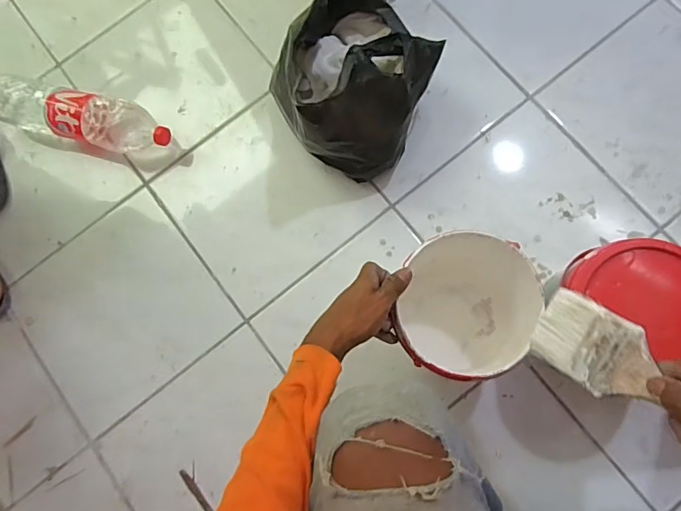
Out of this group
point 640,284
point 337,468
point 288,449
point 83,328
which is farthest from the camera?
point 83,328

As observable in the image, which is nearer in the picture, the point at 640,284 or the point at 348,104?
the point at 640,284

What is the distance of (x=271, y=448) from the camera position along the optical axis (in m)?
0.394

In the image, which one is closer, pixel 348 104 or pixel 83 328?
pixel 348 104

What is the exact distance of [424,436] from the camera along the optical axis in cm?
34.6

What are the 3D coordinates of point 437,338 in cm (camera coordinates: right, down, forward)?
(15.2, 12.8, 71.8)

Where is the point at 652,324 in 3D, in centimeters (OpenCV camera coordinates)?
(35.2, 7.8, 50.8)

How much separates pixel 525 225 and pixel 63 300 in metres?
0.767

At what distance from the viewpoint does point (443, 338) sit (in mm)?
718

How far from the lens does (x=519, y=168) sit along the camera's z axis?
2.465 feet

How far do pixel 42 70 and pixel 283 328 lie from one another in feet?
2.115

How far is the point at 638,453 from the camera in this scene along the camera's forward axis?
25.67 inches

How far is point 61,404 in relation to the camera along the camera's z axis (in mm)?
783

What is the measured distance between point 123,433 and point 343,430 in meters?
0.538

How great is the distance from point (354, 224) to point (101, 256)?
0.428 m

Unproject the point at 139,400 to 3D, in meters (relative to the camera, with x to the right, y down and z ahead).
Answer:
(-0.315, 0.230, 0.758)

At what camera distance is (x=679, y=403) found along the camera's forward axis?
345mm

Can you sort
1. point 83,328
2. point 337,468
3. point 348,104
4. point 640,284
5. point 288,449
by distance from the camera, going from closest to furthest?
point 337,468 → point 288,449 → point 640,284 → point 348,104 → point 83,328

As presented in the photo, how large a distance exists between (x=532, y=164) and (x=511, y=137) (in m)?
0.057

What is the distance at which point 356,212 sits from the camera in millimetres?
776

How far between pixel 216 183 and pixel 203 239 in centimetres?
10.1

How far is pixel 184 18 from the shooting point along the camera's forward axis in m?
0.876

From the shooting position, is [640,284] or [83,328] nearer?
[640,284]
